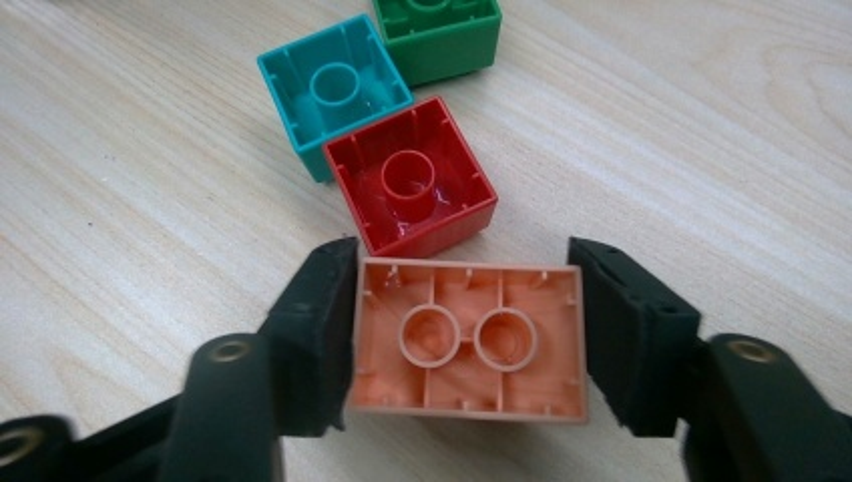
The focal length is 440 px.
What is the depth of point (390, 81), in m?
0.11
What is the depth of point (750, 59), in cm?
13.6
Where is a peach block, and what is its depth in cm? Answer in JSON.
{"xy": [469, 342], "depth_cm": 7.7}
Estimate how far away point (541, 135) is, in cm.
13.0
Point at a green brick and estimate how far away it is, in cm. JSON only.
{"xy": [441, 35], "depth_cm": 11.3}
